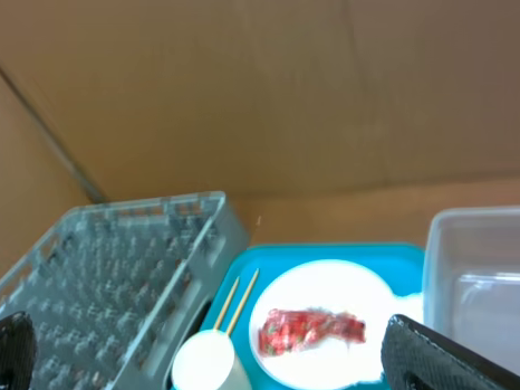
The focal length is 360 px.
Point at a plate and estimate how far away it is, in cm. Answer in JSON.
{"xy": [334, 285], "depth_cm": 49.0}
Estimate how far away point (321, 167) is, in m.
0.661
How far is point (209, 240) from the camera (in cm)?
58.9
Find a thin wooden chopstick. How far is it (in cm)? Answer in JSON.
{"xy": [237, 314], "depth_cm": 54.0}
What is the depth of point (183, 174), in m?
0.839
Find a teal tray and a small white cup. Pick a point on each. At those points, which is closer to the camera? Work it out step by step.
Teal tray: at (393, 258), depth ≈ 49.8 cm
Small white cup: at (209, 378), depth ≈ 38.3 cm
Depths: 38.3 < 49.8
Closer to the camera: small white cup
